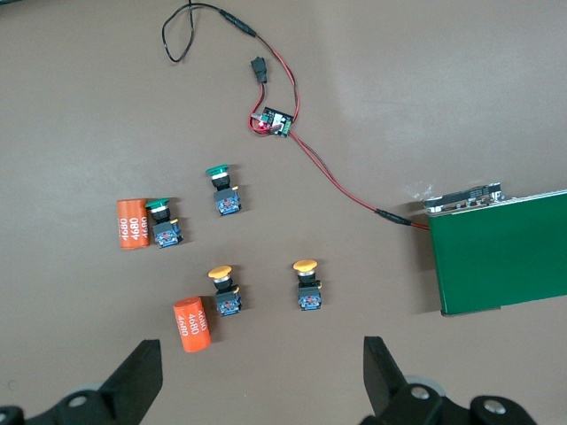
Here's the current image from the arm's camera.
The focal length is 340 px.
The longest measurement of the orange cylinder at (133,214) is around 79 mm.
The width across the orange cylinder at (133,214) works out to 45 mm.
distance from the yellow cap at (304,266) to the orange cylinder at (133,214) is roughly 287 mm
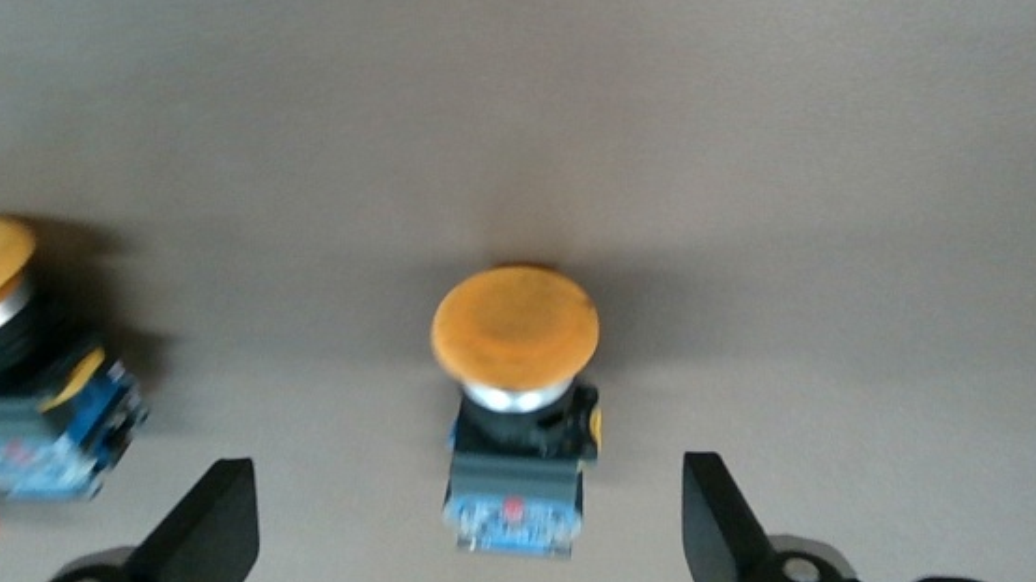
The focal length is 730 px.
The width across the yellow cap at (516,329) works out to 38 mm.
